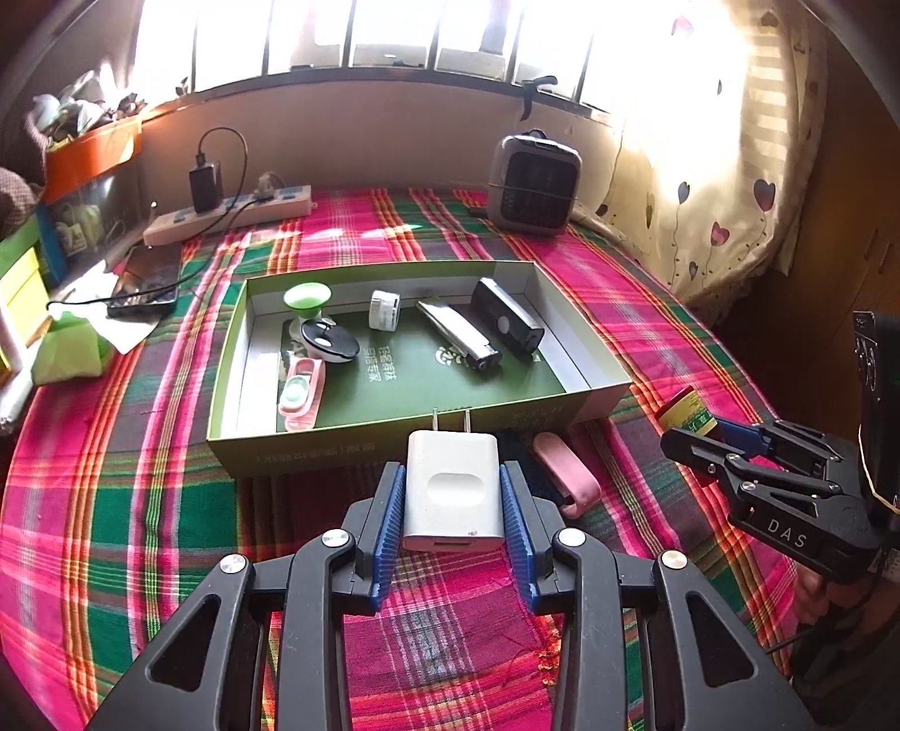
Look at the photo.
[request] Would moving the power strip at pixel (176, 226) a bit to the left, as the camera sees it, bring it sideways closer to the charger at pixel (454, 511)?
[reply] no
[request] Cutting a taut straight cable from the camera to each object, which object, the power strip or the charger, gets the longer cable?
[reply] the power strip
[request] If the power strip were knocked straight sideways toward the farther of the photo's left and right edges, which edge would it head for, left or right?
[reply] right
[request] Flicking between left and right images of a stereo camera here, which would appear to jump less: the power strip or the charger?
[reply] the power strip
